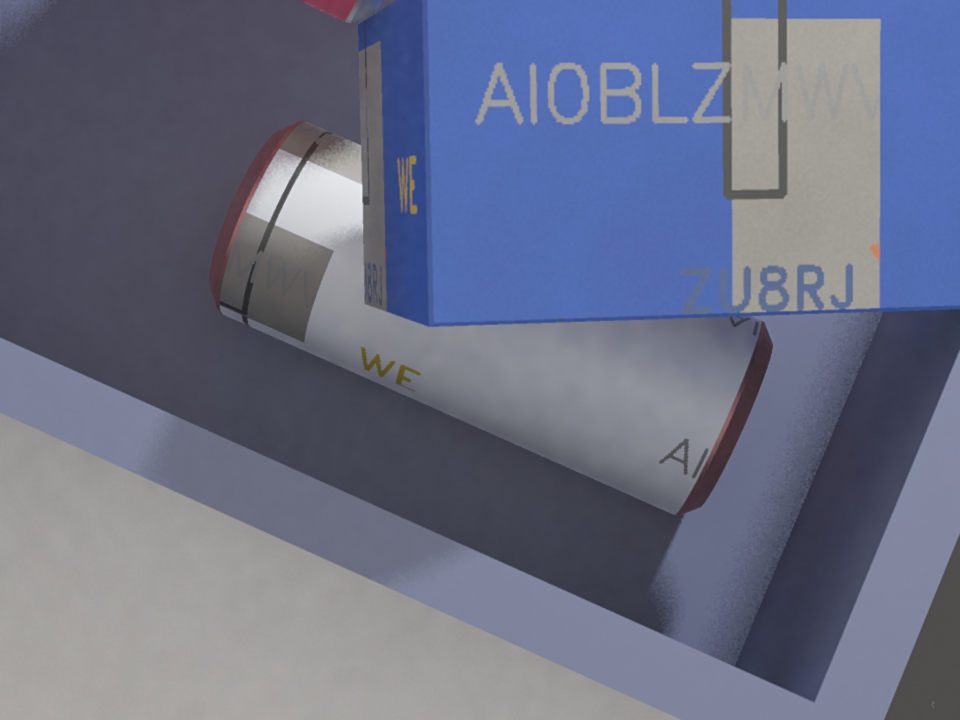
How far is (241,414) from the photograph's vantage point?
47.2 centimetres

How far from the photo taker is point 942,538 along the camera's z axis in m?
0.35

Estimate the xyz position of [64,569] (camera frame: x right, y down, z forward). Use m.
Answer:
(-0.110, 0.055, 0.472)

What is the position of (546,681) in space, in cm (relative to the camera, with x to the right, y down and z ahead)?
(1.7, 8.4, 46.8)

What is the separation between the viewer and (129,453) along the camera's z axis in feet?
1.16

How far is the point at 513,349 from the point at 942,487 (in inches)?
4.42

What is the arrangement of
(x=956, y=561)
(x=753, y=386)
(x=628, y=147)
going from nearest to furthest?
1. (x=628, y=147)
2. (x=753, y=386)
3. (x=956, y=561)

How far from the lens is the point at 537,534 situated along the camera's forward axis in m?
0.47

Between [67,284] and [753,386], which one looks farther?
[67,284]

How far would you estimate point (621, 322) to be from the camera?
423 mm

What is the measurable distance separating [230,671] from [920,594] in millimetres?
195

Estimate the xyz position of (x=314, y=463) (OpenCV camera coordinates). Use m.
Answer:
(-0.044, 0.027, 0.470)

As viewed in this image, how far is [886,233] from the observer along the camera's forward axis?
0.35 meters

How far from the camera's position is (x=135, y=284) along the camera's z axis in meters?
0.48

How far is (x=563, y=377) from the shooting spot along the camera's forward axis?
16.63 inches

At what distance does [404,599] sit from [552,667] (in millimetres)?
43

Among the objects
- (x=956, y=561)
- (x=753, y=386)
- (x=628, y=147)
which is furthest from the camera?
(x=956, y=561)

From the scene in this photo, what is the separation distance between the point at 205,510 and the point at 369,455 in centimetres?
4.6

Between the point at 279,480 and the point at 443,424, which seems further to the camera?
the point at 443,424

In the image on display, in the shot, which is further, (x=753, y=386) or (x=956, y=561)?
(x=956, y=561)

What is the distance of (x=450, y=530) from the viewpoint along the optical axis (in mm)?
468

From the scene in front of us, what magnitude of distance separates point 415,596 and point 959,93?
14.6cm

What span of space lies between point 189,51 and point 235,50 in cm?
1.3
